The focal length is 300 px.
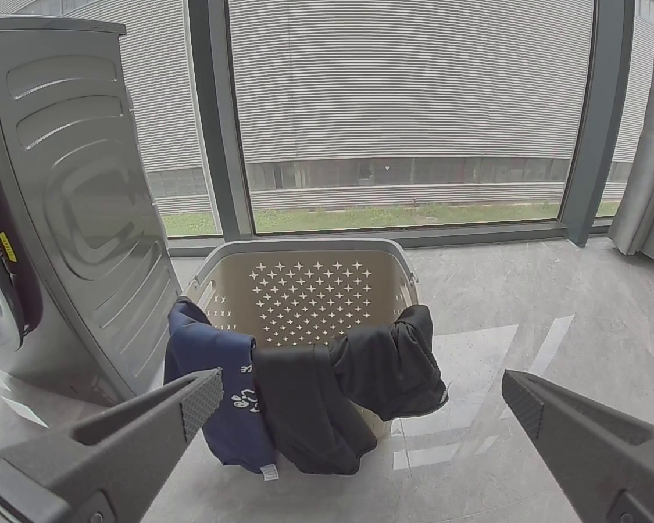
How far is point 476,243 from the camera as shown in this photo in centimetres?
119.8

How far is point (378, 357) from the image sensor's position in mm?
382

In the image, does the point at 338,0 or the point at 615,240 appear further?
the point at 615,240

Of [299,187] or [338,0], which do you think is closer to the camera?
[338,0]

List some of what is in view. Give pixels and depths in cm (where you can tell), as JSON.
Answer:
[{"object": "beige laundry basket", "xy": [307, 287], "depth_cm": 65.9}, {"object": "blue garment", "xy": [221, 348], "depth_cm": 39.1}, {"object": "black garment", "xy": [344, 387], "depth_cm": 41.0}, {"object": "dark grey washing machine", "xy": [50, 171]}]

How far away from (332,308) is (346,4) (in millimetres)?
942

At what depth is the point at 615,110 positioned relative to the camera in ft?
2.501

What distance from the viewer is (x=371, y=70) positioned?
0.901 m

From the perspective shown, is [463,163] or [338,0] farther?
[463,163]

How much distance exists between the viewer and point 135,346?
66.5 cm

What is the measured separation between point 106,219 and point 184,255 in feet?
2.234

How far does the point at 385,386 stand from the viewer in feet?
1.275

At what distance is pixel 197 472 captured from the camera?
1.791 ft

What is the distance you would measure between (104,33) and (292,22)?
59.9 cm

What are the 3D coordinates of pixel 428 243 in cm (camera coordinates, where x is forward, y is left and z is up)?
(119.9, -41.4, 7.0)

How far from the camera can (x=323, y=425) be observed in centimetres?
43.8

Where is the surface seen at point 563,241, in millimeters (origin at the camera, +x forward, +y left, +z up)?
(1152, -1084, 64)

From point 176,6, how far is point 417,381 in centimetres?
122.9
